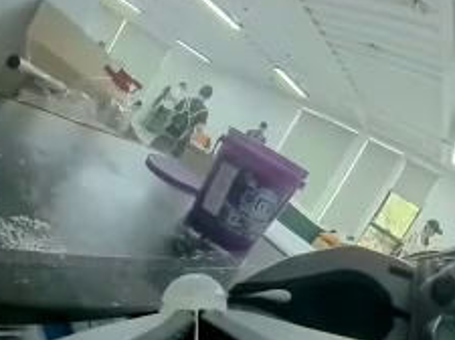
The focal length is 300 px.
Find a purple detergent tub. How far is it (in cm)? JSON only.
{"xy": [247, 187], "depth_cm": 46.8}
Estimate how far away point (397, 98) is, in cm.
372.5
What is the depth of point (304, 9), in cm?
312.1
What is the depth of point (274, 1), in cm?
327.8
